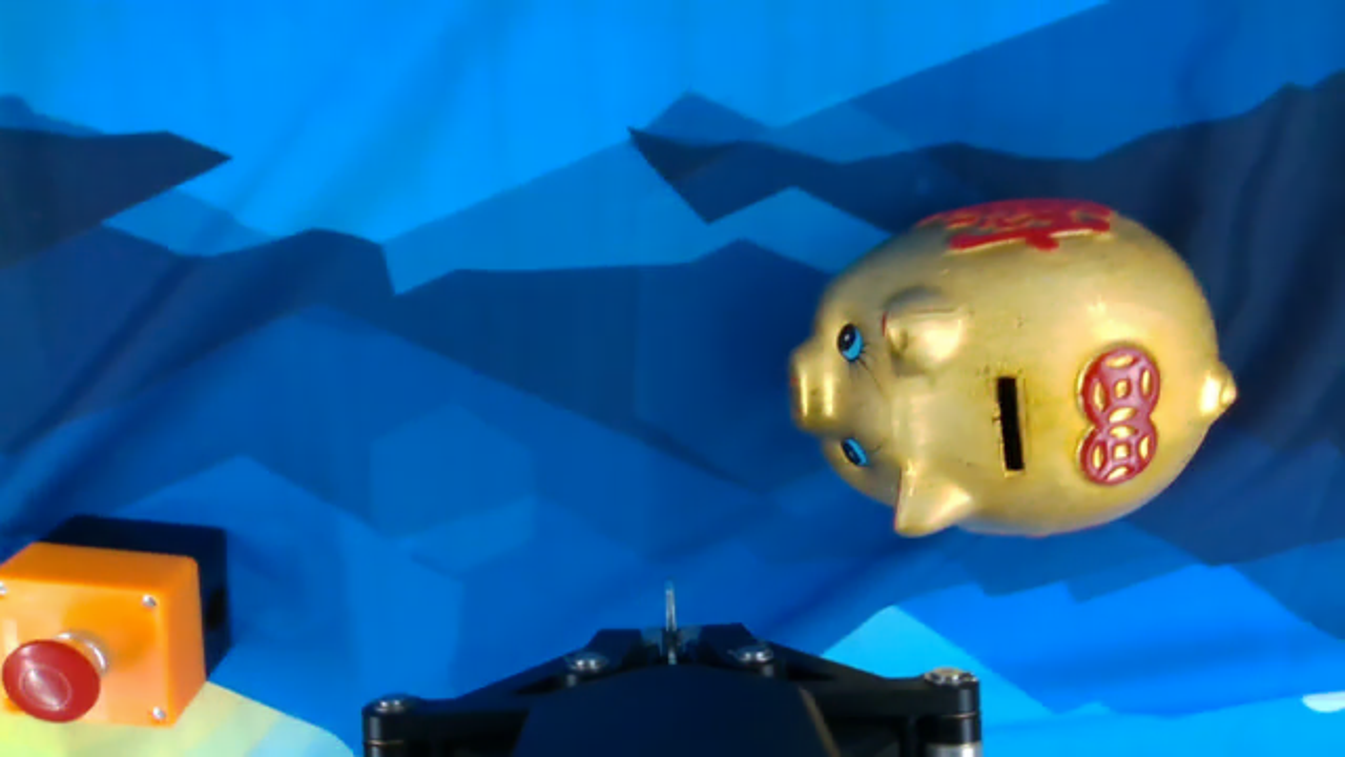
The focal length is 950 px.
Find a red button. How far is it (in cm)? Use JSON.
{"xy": [53, 682], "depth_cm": 39.7}
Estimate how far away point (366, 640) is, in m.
0.48
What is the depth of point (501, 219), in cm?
41.0
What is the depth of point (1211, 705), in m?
0.47
